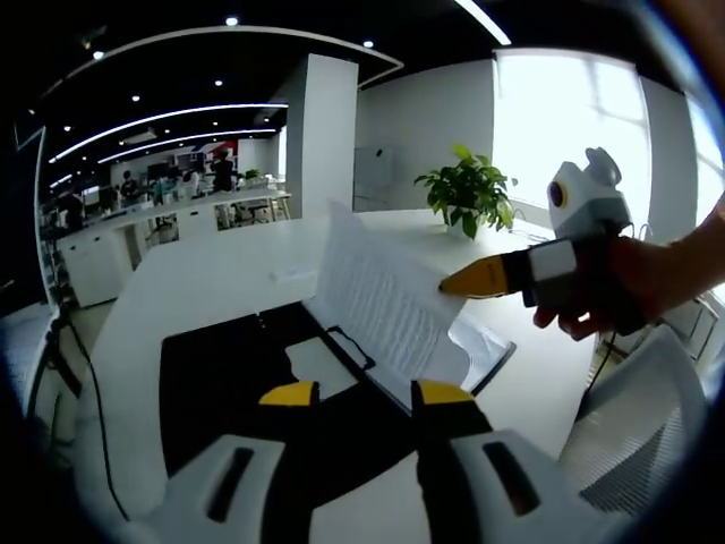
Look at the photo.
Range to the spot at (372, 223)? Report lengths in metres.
1.054 metres
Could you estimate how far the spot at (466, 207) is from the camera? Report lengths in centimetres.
79.7 centimetres
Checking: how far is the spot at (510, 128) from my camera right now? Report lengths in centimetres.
182.1 centimetres
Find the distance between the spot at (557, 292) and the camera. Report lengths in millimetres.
126 millimetres
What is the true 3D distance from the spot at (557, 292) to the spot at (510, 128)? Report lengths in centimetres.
266.3 centimetres
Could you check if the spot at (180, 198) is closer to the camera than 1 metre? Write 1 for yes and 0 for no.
0
